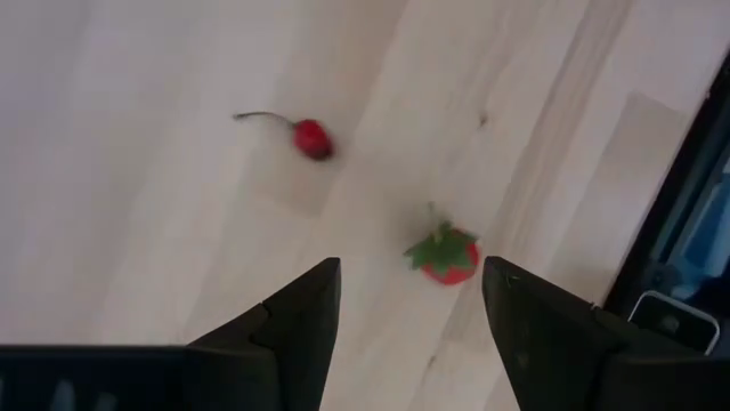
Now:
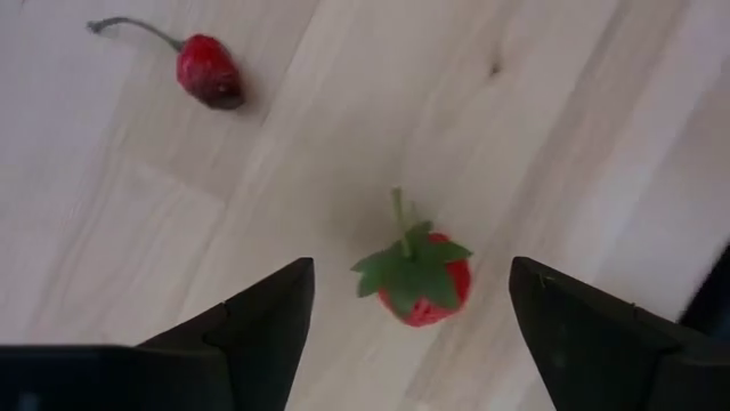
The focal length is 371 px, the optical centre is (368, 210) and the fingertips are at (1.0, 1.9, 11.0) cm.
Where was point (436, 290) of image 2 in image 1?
[457, 263]
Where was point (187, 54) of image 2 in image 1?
[300, 131]
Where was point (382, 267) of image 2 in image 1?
[423, 251]
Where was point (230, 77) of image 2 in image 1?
[329, 143]
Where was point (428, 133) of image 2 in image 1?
[444, 165]
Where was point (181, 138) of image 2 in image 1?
[292, 180]
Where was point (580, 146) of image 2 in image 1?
[539, 169]
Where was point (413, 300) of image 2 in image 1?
[444, 270]
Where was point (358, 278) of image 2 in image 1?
[408, 259]
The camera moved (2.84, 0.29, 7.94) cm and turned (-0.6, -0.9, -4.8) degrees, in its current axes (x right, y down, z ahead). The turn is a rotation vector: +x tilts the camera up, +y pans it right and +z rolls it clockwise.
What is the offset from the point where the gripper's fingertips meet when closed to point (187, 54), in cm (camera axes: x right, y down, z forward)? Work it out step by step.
Match in image 1: (300, 131)
Lens distortion: small
With the camera's turn undone = (300, 131) rotated by (0.6, 0.9, 4.8) degrees = (313, 122)
Shift in x = 313 - 187 = 126 px
Pixels from centre = 313 - 368 = -55 px
Depth = (focal length · move right - pixels from centre · move ahead) / shift = (371 · 2.84 - (-55) · 7.94) / 126 = (1053.64 - (-436.7)) / 126 = 1490.34 / 126 = 11.8 cm
Right of the camera = (x - centre x) · depth / focal length = (187 - 368) · 11.8 / 371 = -5.8 cm
Down from the camera = (y - centre y) · depth / focal length = (54 - 210) · 11.8 / 371 = -5.0 cm
From the fingertips = (right, down, depth) - fingertips = (-5.8, -5.0, 11.8) - (1.0, 1.9, 11.0) = (-6.8, -6.9, 0.8) cm
Between the fingers? no
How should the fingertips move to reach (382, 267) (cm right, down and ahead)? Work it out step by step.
Match in image 1: (423, 251)
Lens distortion: small
With the camera's turn undone = (423, 251) rotated by (0.6, 0.9, 4.8) degrees = (425, 252)
Shift in x = 425 - 382 = 43 px
Pixels from centre = 425 - 368 = 57 px
Depth = (focal length · move right - pixels from centre · move ahead) / shift = (371 · 2.84 - 57 · 7.94) / 43 = (1053.64 - 452.58) / 43 = 601.06 / 43 = 14.0 cm
Right of the camera = (x - centre x) · depth / focal length = (382 - 368) · 14.0 / 371 = 0.5 cm
Down from the camera = (y - centre y) · depth / focal length = (267 - 210) · 14.0 / 371 = 2.2 cm
From the fingertips = (right, down, depth) - fingertips = (0.5, 2.2, 14.0) - (1.0, 1.9, 11.0) = (-0.5, 0.3, 3.0) cm
Between the fingers? no
